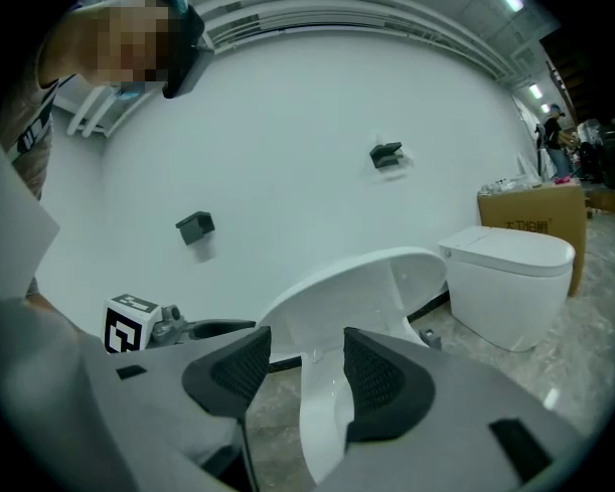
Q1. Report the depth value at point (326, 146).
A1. From where the picture was taken, point (326, 146) is about 75.0 cm away.

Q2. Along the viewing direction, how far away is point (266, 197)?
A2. The distance between the camera and point (266, 197) comes out to 76.4 cm.

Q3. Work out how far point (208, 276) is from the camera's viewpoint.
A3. Point (208, 276) has a depth from the camera of 78.9 cm.

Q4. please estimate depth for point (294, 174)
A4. Relative to the camera, point (294, 174) sits at a depth of 75.8 cm.

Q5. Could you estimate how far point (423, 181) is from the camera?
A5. From where the picture was taken, point (423, 181) is about 77.8 cm away.

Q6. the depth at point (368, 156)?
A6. The camera sees point (368, 156) at a depth of 76.0 cm.

